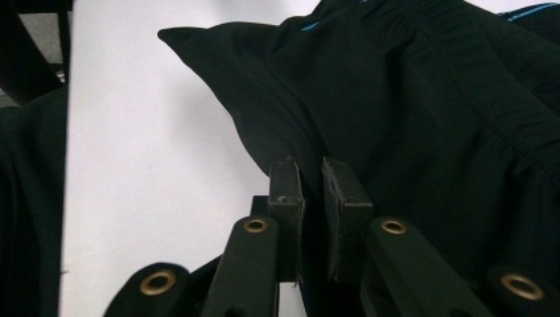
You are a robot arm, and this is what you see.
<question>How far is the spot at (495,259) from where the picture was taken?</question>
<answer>3.5in.</answer>
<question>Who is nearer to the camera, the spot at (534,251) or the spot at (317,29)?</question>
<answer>The spot at (534,251).</answer>
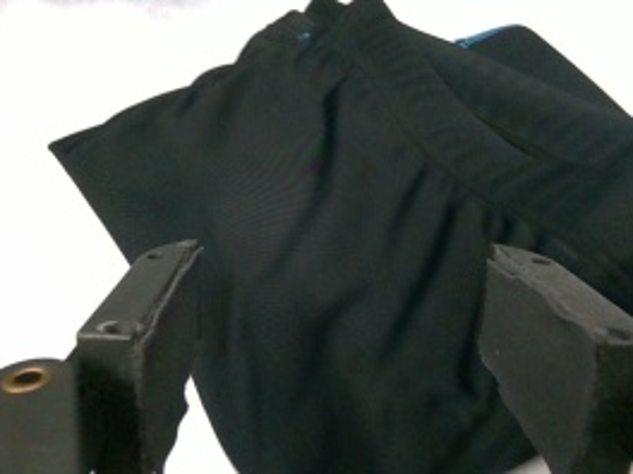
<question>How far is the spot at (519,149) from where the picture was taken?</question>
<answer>7.4in.</answer>
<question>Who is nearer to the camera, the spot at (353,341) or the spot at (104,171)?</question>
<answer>The spot at (353,341).</answer>
